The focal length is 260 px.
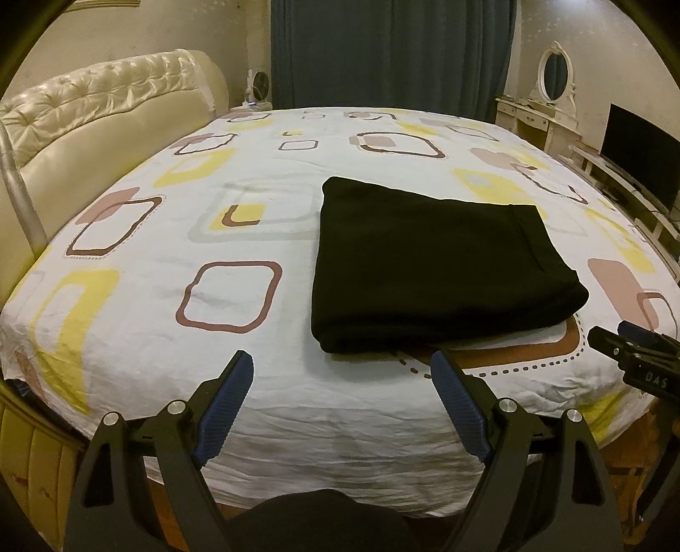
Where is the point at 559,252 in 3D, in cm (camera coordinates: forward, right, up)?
(31.7, 35.7, 5.1)

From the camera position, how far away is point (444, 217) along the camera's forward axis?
0.273 metres

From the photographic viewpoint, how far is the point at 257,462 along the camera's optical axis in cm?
17.7

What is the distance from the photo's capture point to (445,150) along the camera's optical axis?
0.651 m

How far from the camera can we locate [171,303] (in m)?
0.245

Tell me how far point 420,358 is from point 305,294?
125mm

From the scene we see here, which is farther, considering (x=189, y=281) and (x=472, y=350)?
(x=189, y=281)

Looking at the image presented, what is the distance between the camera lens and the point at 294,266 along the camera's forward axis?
285mm

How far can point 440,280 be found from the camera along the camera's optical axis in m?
0.203

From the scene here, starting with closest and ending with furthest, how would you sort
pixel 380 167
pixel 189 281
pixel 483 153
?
pixel 189 281
pixel 380 167
pixel 483 153

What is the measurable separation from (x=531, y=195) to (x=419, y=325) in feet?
1.757

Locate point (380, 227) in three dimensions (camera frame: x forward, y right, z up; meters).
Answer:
(0.255, 0.037, 0.056)

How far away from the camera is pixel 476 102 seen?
225.8 centimetres

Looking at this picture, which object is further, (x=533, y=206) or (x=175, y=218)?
(x=175, y=218)

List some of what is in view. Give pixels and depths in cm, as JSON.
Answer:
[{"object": "bed", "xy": [298, 408], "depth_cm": 17.8}]

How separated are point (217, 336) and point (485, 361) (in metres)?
0.242

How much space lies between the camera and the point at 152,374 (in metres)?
0.184

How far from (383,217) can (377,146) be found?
472 millimetres
